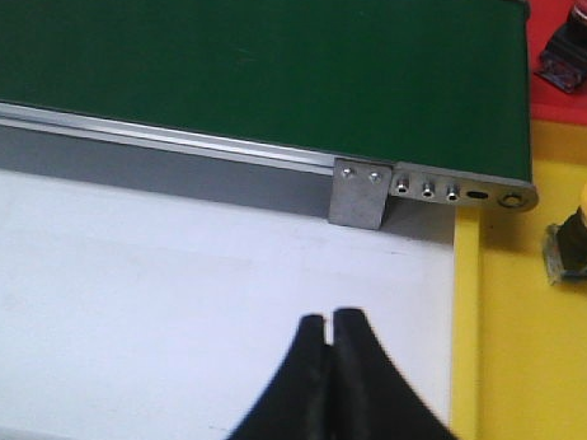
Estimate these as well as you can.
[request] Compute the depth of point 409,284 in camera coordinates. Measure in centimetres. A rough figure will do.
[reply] About 38 cm.
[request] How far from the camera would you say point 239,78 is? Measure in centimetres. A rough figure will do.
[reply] About 37 cm.
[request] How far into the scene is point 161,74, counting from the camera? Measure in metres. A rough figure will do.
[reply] About 0.37 m.
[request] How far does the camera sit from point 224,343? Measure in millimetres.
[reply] About 362 mm.
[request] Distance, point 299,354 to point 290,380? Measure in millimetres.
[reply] About 8 mm.
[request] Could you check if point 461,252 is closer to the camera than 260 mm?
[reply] No.
